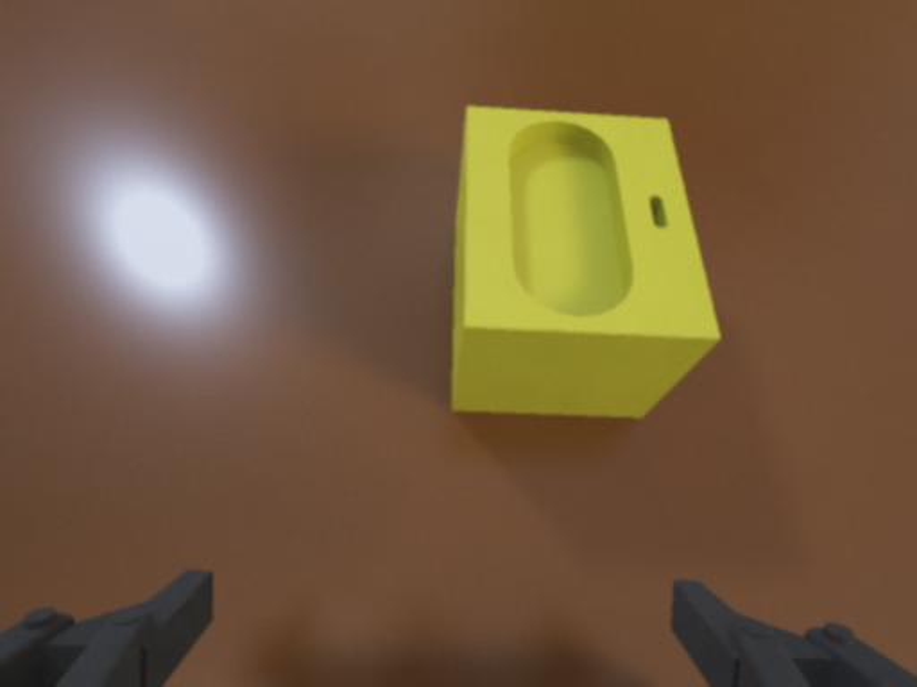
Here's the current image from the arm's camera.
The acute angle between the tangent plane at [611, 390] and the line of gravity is 0 deg.
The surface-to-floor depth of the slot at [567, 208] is 1cm.
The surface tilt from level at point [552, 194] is 0 deg.
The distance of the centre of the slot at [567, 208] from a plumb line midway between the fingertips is 12cm.
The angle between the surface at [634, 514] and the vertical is 90 deg.
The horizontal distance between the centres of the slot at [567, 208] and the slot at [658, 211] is 3cm.
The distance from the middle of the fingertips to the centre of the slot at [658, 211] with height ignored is 13cm.
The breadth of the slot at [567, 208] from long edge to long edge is 4cm.
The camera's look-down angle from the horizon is 61 deg.
